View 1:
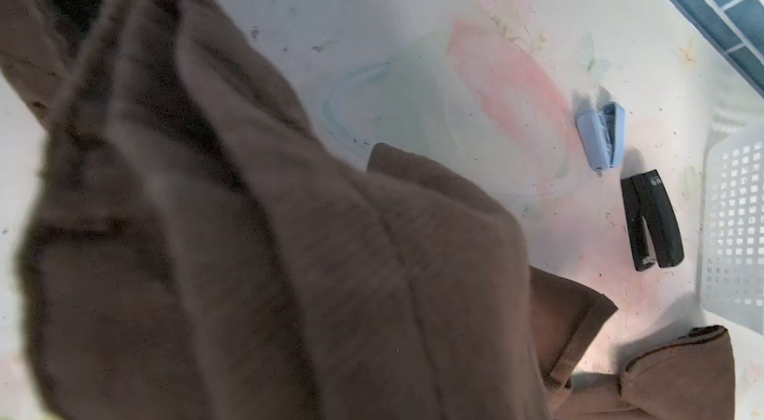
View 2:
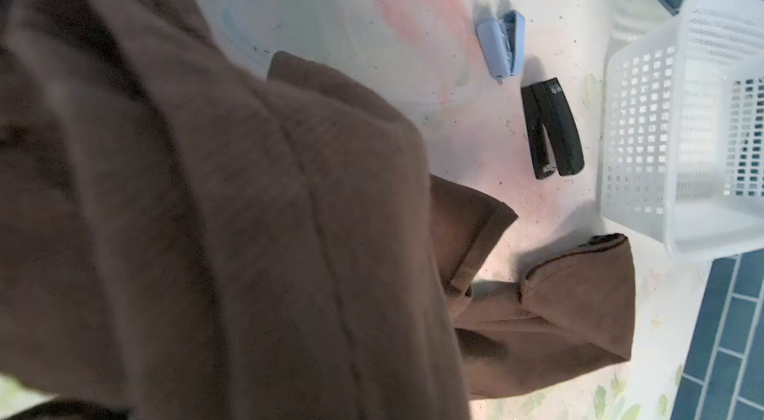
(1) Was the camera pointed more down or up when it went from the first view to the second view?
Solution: Down
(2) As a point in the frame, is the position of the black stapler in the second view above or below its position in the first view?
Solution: Above
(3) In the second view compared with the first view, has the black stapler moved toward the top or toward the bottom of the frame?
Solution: Toward the top
